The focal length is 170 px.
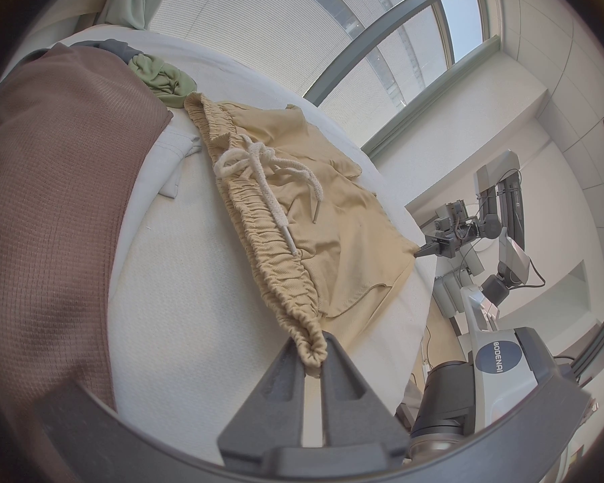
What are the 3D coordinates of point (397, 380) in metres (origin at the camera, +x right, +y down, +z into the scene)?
(0.119, 0.174, 0.160)

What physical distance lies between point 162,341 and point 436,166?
2.270 m

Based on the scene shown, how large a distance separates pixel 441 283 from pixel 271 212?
2.562m

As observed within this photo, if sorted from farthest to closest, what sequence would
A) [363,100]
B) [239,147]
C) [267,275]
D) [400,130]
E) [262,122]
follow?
[400,130]
[363,100]
[262,122]
[239,147]
[267,275]

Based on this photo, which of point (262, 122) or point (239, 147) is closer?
point (239, 147)

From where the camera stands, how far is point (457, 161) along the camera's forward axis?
133.9 centimetres

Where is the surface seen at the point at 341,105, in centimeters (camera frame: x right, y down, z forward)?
(34.1, -122.9, 129.1)

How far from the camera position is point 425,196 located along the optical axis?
5.908 ft

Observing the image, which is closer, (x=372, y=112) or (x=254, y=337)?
(x=254, y=337)

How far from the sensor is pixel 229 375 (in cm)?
7.8

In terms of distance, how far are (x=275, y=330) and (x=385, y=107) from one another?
7.167 ft

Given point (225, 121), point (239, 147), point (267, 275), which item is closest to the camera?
point (267, 275)

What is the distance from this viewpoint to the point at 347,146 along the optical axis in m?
0.814

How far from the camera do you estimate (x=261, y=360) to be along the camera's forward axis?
0.307 feet

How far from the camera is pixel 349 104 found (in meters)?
1.304

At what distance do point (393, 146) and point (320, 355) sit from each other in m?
2.307

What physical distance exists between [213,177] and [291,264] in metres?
0.121

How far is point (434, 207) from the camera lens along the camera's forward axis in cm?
201.0

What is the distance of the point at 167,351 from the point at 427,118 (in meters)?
2.467

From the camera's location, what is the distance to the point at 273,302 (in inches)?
3.53

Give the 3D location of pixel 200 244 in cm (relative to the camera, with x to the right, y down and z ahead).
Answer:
(-7.1, 0.2, 11.2)

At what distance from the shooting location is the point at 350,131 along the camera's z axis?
1.615 m

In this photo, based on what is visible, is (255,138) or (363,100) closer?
(255,138)
